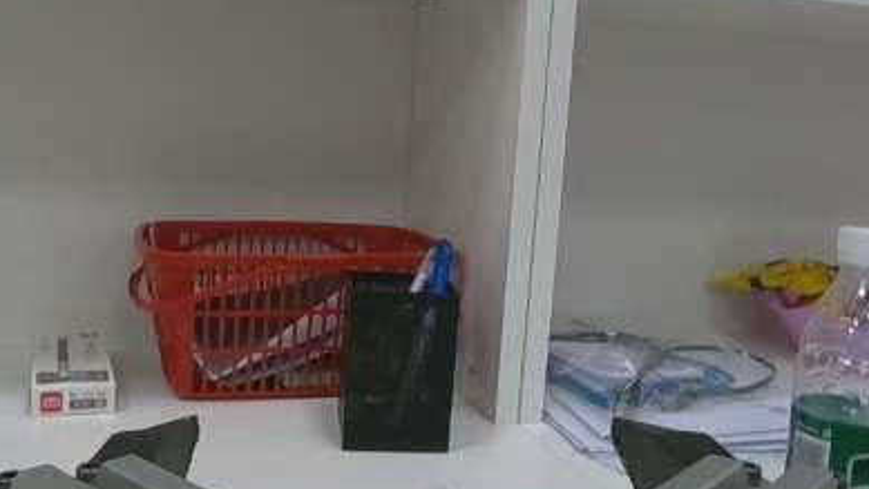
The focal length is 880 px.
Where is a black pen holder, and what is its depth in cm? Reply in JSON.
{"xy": [398, 389], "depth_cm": 57.1}
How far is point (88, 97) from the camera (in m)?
0.75
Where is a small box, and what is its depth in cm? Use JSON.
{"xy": [74, 382], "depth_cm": 61.6}
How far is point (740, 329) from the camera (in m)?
0.97
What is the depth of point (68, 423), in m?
0.60
